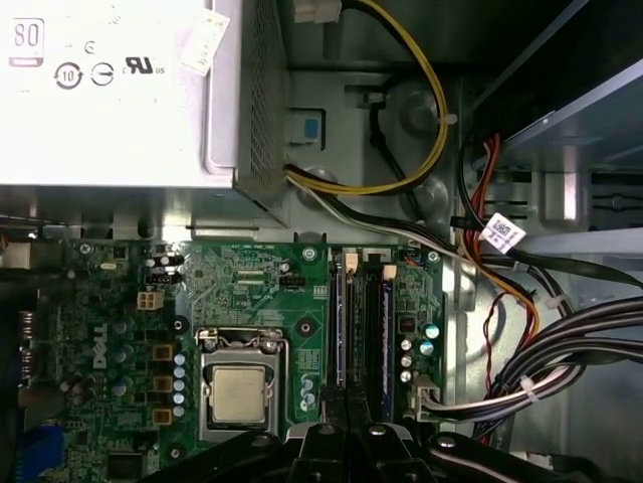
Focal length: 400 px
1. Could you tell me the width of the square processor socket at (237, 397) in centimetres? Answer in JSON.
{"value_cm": 3.1}
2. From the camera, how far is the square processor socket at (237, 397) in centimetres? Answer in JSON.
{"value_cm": 22.6}
